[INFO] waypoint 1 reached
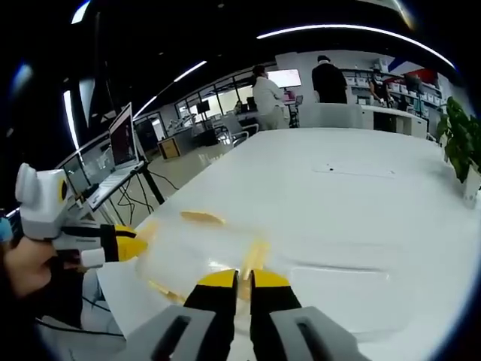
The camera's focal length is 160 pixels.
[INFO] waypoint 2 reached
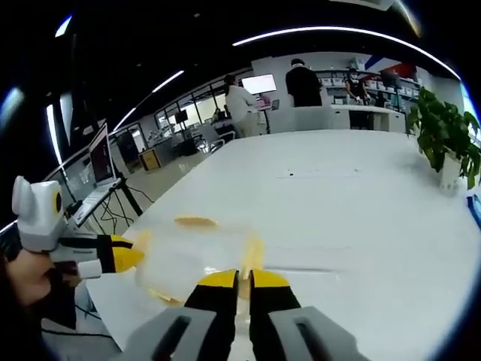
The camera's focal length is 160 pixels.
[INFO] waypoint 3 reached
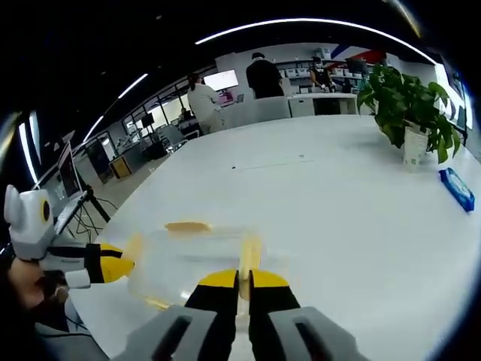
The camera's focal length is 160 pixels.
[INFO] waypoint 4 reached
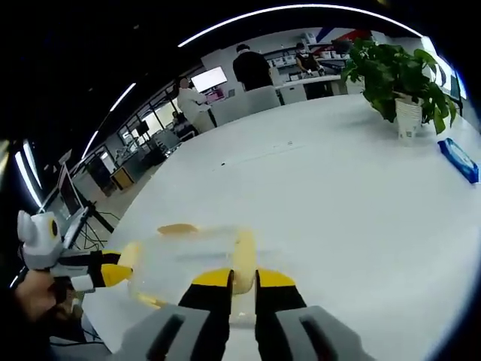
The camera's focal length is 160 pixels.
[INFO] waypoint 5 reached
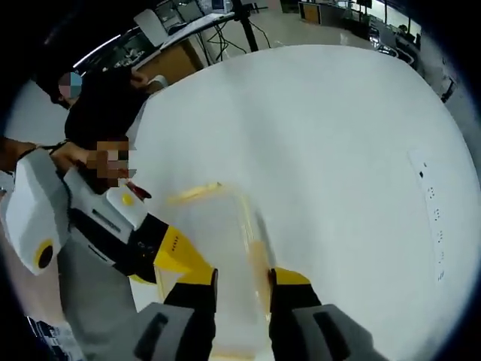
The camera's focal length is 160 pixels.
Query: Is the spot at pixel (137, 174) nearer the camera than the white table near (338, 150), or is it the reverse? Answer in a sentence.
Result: Comparing how far the spot at pixel (137, 174) and the white table near (338, 150) are from the camera, the nearer is the white table near (338, 150).
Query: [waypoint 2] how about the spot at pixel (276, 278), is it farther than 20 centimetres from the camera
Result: no
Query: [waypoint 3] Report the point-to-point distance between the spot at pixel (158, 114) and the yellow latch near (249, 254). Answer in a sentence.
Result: The Euclidean distance from the spot at pixel (158, 114) to the yellow latch near (249, 254) measures 536 centimetres.
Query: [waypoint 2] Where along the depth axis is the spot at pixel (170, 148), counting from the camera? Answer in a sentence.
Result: The estimated depth of the spot at pixel (170, 148) from the camera is 431 centimetres.
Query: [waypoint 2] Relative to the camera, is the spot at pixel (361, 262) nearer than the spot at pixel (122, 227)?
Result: yes
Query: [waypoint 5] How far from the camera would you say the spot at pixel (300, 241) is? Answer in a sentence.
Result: In camera coordinates, the spot at pixel (300, 241) has a depth of 18 centimetres.
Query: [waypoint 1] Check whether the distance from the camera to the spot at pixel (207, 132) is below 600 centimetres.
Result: yes
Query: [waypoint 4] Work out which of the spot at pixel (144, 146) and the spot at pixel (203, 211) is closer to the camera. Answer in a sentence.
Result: Checking the spot at pixel (144, 146) against the spot at pixel (203, 211), the one with less depth is the spot at pixel (203, 211).
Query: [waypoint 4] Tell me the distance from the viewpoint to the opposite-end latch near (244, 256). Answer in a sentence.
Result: The scene depth at the opposite-end latch near (244, 256) is 13 centimetres.
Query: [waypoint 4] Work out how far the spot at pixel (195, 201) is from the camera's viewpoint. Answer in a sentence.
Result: From where the picture was taken, the spot at pixel (195, 201) is about 38 centimetres away.
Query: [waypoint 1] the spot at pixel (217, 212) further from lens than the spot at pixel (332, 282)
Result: yes
